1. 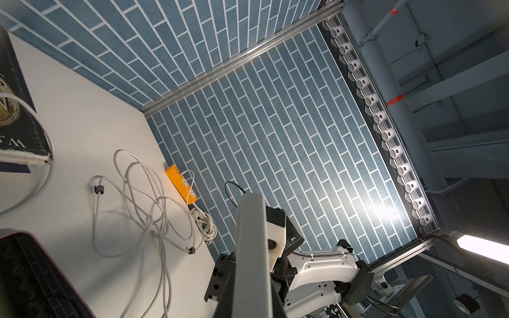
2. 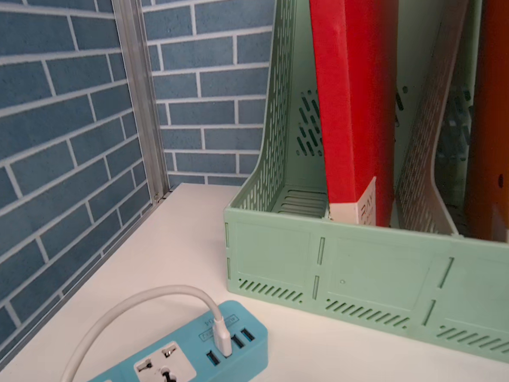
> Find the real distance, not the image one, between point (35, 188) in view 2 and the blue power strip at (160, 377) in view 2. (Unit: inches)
10.4 in.
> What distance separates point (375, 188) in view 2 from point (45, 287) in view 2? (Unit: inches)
15.0 in.
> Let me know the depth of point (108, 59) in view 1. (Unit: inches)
18.6 in.
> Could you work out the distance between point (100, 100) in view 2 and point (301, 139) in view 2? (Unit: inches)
11.8 in.
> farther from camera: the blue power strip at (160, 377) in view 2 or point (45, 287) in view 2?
Point (45, 287) in view 2.
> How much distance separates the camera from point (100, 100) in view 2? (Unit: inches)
16.2 in.
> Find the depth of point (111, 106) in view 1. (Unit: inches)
19.6 in.
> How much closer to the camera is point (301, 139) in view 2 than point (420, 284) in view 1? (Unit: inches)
6.6 in.
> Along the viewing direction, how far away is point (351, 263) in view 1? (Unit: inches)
15.8 in.
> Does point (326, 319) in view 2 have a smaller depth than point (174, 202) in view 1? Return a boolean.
True
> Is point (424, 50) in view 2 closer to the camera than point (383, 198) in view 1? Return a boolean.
True
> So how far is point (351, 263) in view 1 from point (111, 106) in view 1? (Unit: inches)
28.5 in.
